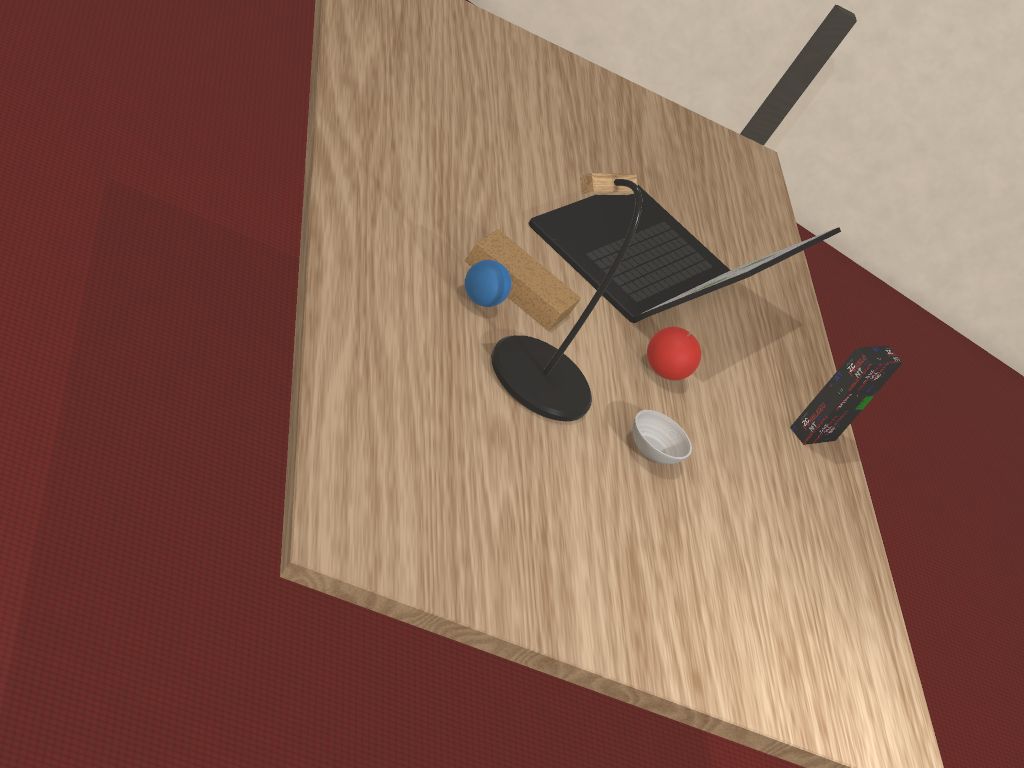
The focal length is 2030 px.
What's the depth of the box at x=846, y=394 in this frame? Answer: Along the camera's viewing axis, the box at x=846, y=394 is 302 centimetres out.
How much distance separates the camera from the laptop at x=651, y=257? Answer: The camera's distance to the laptop at x=651, y=257 comes out to 323 centimetres.
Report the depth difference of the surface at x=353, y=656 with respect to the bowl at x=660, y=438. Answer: Depth-wise, the surface at x=353, y=656 exceeds the bowl at x=660, y=438 by 65 centimetres.
